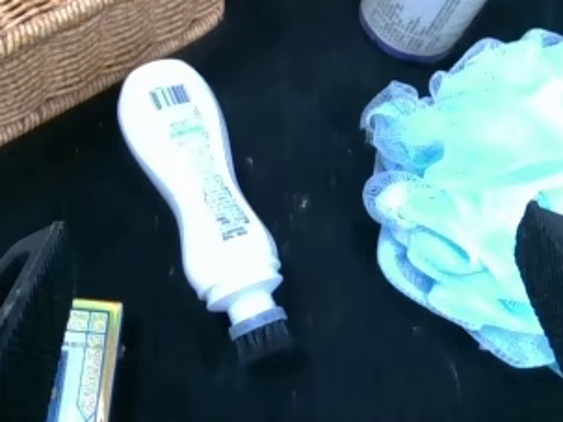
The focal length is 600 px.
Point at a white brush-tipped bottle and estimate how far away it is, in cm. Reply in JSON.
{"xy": [170, 110], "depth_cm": 27.9}
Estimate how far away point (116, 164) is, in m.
0.30
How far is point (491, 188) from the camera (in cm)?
23.5
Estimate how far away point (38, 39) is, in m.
0.25
